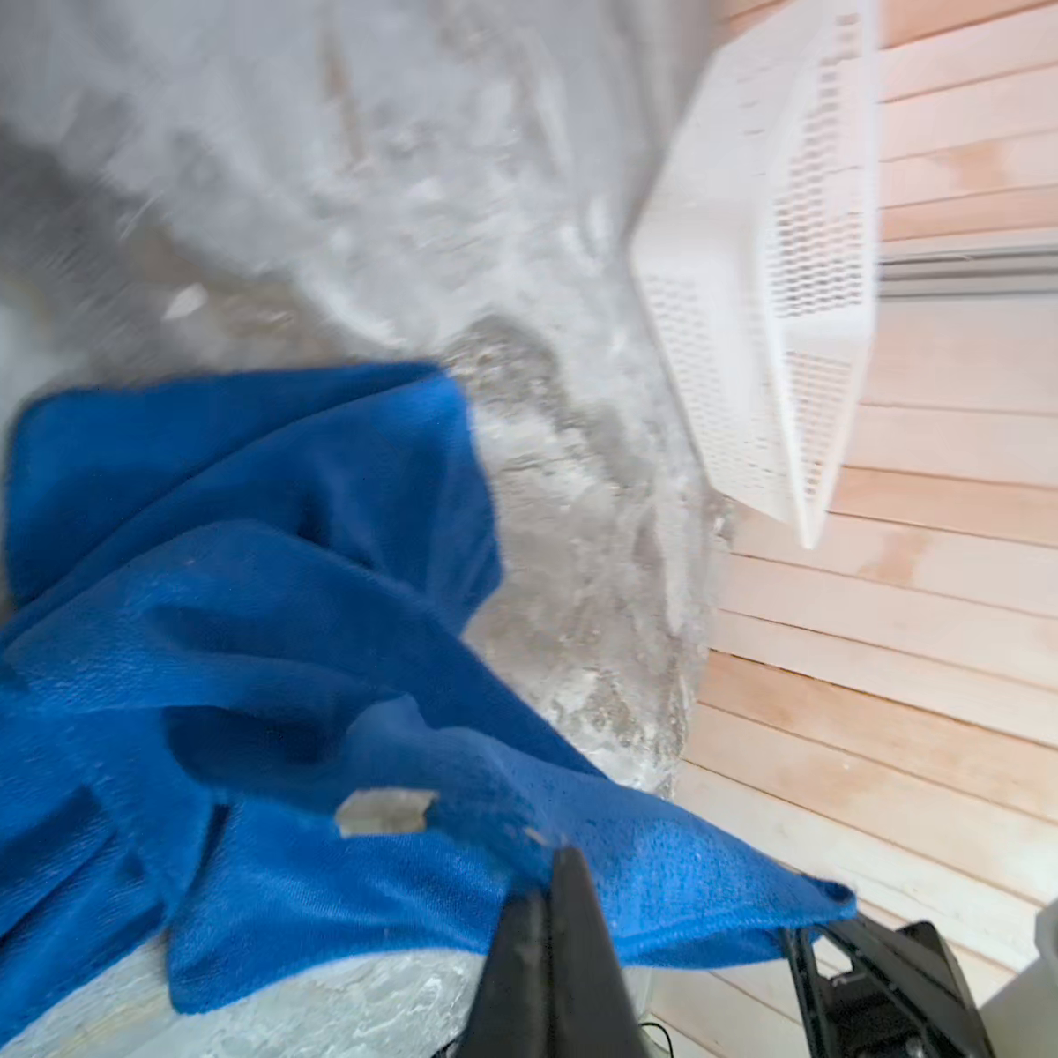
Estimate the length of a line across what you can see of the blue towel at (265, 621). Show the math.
Physical size ≈ 20.7 cm
Endpoints: (236, 375), (307, 967)
Size in pixels = √((307 - 236)² + (967 - 375)²) = 596 px
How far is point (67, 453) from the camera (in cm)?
16.4
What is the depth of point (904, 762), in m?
0.649
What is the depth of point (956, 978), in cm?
26.7
